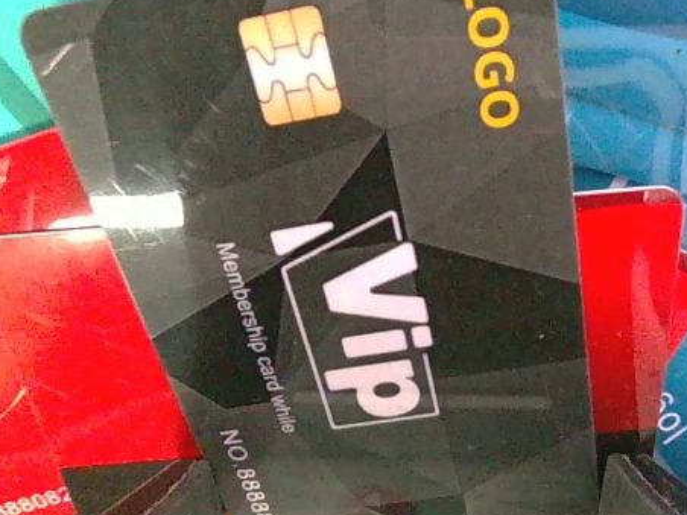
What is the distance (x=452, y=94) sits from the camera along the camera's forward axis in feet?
0.228

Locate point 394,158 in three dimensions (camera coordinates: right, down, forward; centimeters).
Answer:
(0.6, -1.1, 7.3)

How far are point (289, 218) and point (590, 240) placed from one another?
0.036 metres

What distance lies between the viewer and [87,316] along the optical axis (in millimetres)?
87

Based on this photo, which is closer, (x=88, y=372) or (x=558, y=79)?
(x=558, y=79)

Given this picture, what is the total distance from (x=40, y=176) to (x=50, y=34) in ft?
0.059

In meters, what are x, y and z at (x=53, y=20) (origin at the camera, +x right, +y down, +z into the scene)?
(-0.030, -0.025, 0.071)

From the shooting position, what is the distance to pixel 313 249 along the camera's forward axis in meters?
0.078

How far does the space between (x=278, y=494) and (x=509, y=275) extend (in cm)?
4.5

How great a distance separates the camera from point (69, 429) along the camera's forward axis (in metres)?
0.094

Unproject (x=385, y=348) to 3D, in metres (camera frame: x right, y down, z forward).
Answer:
(0.005, 0.012, 0.082)

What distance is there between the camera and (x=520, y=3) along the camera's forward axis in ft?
0.215

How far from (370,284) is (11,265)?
4.6 centimetres

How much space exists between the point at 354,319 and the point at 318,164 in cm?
2.0

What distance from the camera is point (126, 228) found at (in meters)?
0.079

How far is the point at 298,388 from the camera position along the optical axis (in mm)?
86

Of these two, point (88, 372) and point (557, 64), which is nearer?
point (557, 64)

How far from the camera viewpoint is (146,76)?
0.237 feet

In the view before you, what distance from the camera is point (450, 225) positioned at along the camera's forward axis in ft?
0.247

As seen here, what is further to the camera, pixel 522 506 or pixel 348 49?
pixel 522 506
